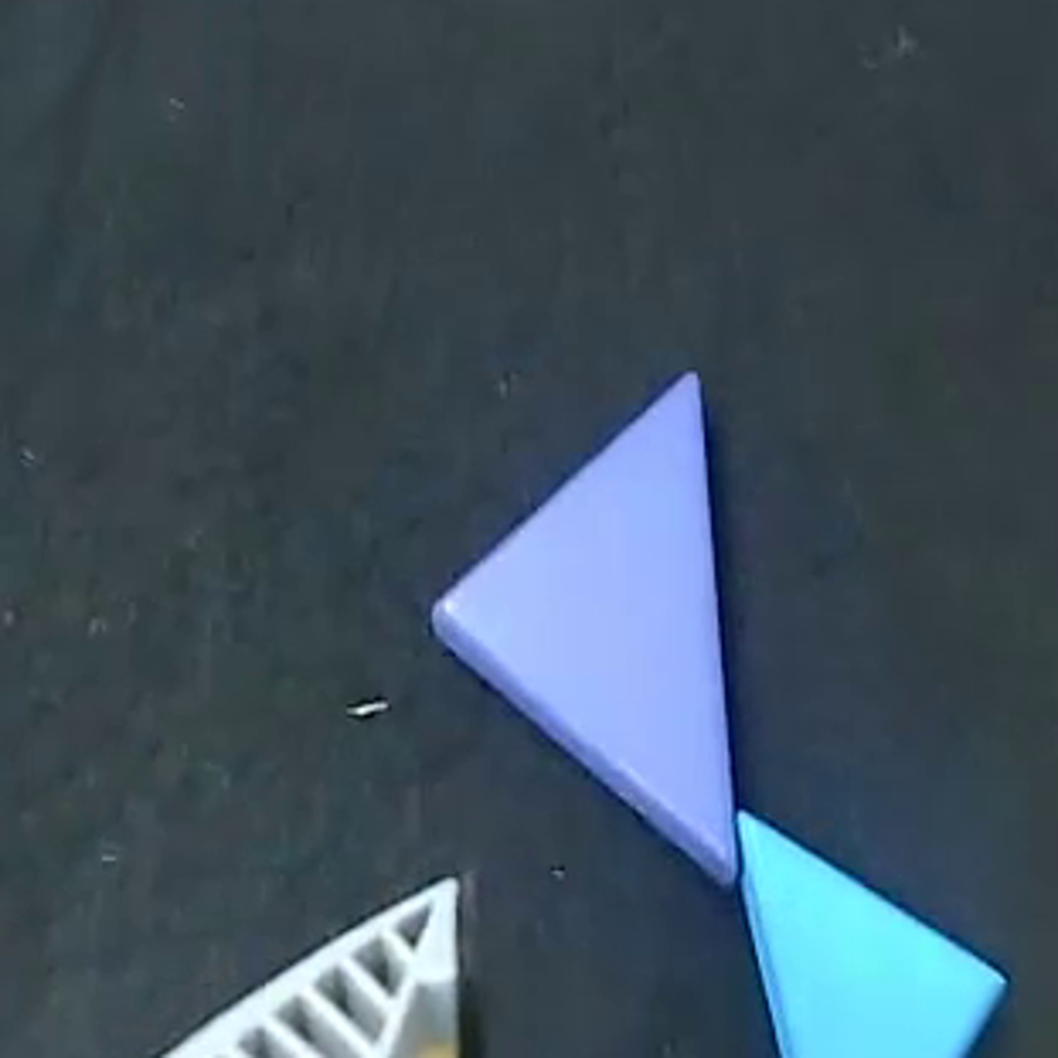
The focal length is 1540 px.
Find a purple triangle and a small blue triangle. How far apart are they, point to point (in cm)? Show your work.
Purple triangle: pixel (614, 617), depth ≈ 19.0 cm
Small blue triangle: pixel (865, 1015), depth ≈ 17.1 cm
Offset in the image plane ≈ 5.2 cm
Depth offset = 19.0 - 17.1 = 1.9 cm
Straight-line distance = √(offset in the image plane² + depth offset²) = √(5.2² + 1.9²) = 5.5 cm
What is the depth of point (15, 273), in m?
0.22
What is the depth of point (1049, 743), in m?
0.19
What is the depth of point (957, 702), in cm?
19.3
